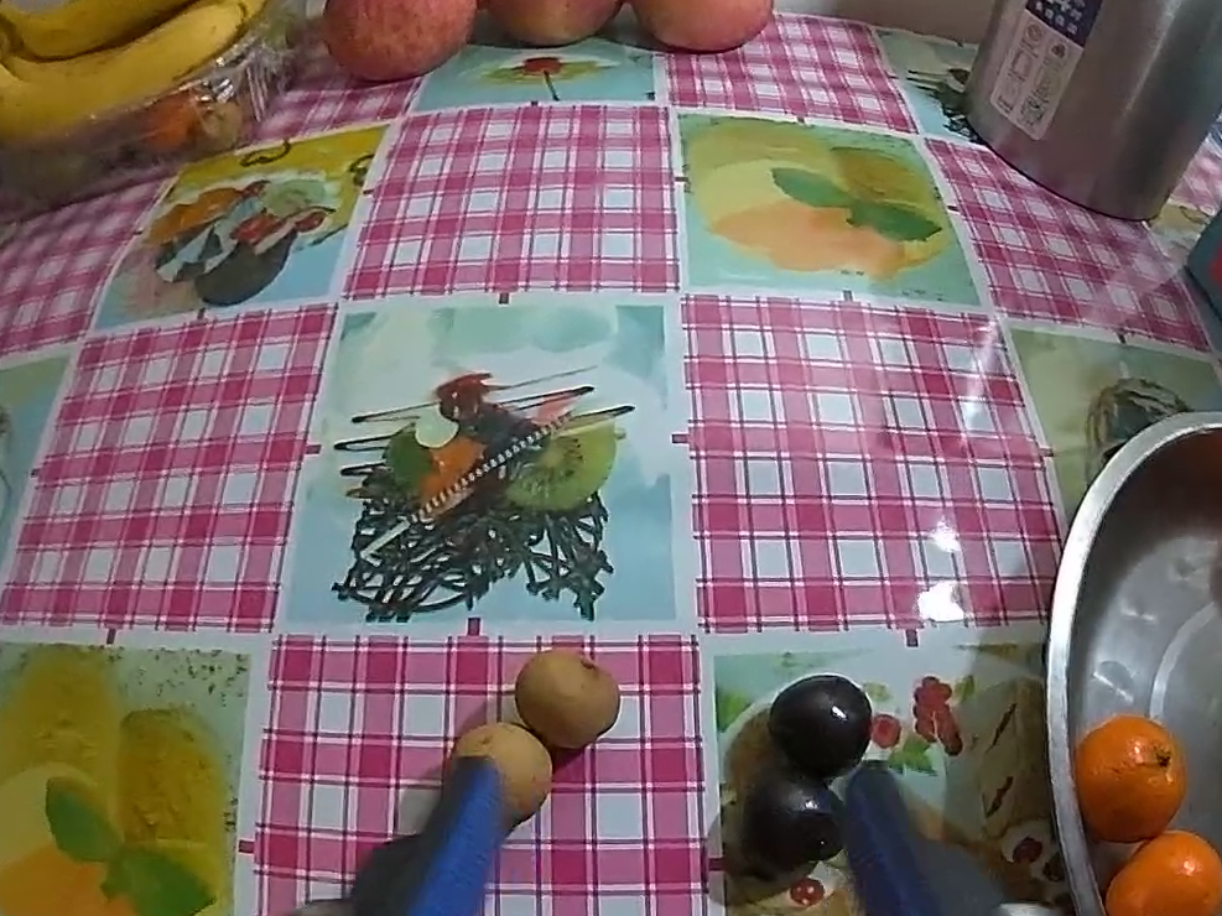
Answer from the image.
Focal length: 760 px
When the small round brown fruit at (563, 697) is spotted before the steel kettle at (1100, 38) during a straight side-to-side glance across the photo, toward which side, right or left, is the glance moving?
right
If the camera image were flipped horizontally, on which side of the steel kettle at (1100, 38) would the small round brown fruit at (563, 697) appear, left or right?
right
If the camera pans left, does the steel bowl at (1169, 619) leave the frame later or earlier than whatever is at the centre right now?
earlier
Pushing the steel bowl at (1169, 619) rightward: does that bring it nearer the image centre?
no
